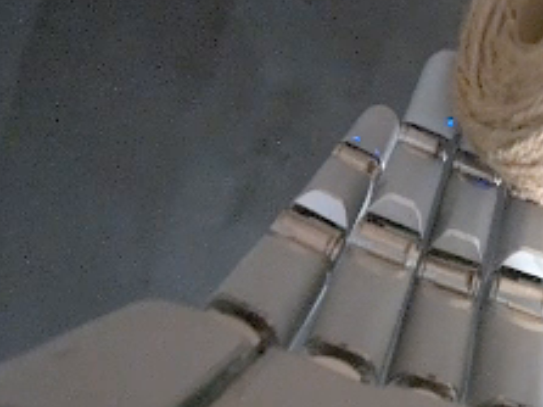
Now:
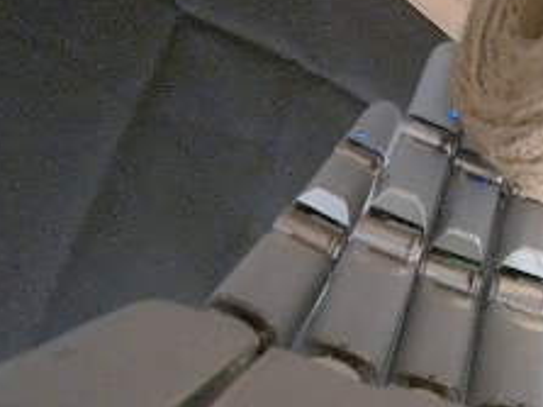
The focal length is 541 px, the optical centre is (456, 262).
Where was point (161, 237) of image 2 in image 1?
[134, 14]
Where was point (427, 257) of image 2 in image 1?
moved
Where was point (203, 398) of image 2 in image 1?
on the gripper
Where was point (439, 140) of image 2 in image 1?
moved
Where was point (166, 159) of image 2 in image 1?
out of view
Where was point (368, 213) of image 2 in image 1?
moved
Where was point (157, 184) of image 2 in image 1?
out of view
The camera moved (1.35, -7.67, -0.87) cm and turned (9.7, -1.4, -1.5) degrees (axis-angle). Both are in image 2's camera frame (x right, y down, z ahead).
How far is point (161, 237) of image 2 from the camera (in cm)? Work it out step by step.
Match in image 1: (134, 14)
Lens distortion: small, but non-square pixels can throw off triangulation
Depth ≈ 39.2 cm
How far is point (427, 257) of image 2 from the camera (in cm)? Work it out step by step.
Match in image 1: it moved, so can't triangulate
Depth ≈ 12.5 cm
